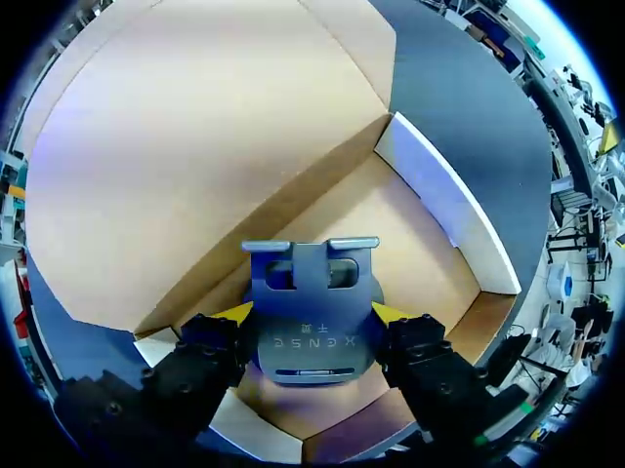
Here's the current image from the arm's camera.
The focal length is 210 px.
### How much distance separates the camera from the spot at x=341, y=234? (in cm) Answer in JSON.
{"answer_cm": 11.8}

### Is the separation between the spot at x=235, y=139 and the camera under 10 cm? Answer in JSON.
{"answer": true}

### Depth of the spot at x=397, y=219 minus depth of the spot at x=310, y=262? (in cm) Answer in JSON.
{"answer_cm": 3.0}

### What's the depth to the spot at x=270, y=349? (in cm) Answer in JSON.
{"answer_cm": 8.6}

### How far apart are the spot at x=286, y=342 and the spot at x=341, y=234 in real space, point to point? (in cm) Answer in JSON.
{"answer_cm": 6.6}

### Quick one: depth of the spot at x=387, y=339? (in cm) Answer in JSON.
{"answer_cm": 7.4}

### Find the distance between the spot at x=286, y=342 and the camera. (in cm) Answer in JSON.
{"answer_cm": 8.7}

